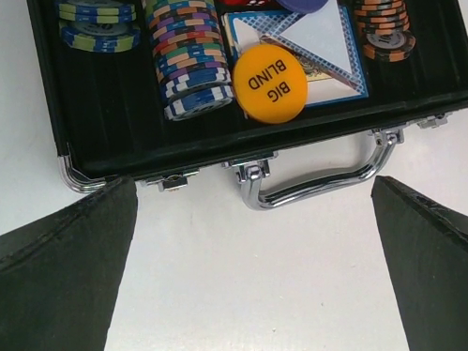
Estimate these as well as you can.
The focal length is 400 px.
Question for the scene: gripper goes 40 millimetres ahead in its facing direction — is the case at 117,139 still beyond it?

Yes

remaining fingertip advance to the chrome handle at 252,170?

Roughly 53 millimetres

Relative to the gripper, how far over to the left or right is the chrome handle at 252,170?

2 millimetres left

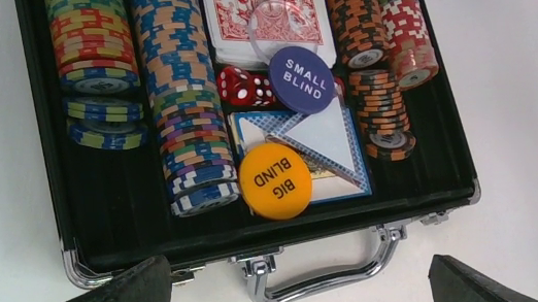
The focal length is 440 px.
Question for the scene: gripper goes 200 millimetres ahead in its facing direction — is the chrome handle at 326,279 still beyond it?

No

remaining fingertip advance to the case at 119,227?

Roughly 68 millimetres

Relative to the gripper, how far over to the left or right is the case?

101 millimetres left

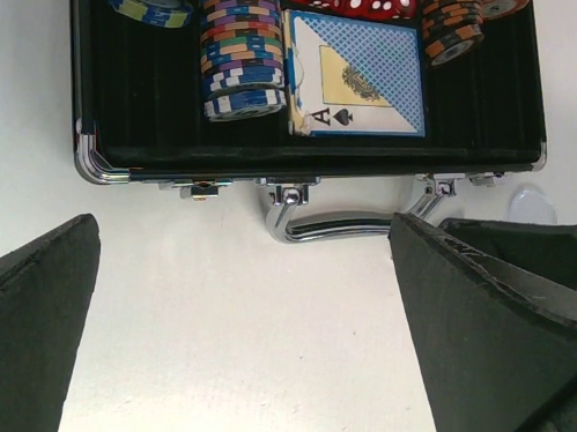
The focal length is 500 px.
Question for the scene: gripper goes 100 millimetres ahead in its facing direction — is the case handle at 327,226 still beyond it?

No

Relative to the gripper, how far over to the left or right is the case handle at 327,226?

46 millimetres right

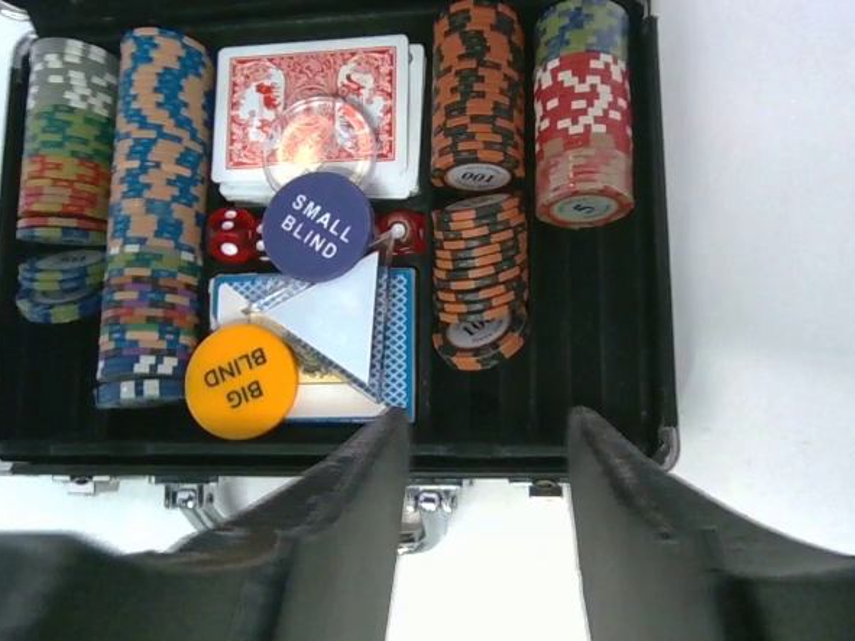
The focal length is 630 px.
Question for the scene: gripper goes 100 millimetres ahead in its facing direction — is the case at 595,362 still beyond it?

No

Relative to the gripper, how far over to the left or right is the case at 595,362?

43 millimetres right

